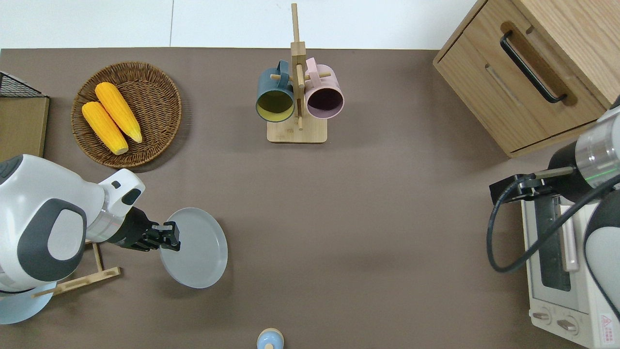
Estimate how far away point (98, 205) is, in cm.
53.3
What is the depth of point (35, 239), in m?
0.42
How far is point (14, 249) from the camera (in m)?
0.41
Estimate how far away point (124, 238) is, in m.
0.59
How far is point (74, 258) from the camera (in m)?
0.46
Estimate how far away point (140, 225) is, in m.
0.61
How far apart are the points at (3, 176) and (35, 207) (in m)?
0.05
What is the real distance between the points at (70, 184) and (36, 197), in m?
0.05
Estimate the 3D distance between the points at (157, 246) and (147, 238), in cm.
5.9
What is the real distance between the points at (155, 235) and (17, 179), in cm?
25.9
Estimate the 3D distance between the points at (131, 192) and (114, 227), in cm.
6.3
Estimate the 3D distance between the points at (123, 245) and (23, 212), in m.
0.19
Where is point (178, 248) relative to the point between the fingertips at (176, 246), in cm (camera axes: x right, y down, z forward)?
0.9, 0.2, -0.9
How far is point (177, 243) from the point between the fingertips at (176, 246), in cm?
2.5
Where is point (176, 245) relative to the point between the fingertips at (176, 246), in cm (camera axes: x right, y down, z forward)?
1.0, -0.8, -2.5
